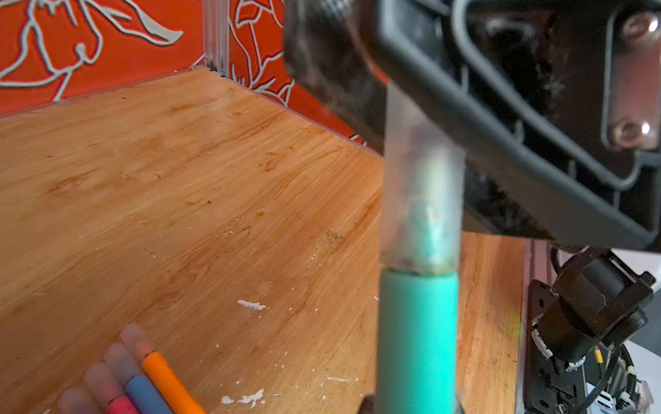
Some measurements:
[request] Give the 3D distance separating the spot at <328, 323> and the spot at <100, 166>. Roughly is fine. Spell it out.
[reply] Thirty-four centimetres.
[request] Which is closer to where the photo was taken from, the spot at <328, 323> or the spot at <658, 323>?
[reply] The spot at <328, 323>.
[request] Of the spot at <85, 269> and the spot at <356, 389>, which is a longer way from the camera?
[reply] The spot at <85, 269>.
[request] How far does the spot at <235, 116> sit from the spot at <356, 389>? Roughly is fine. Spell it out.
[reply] Forty-nine centimetres.
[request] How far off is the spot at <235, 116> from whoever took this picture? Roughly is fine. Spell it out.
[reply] Sixty-five centimetres.
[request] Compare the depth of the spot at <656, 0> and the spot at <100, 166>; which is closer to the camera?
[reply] The spot at <656, 0>.
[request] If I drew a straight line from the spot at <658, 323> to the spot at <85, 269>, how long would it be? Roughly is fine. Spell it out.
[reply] Seventy-six centimetres.
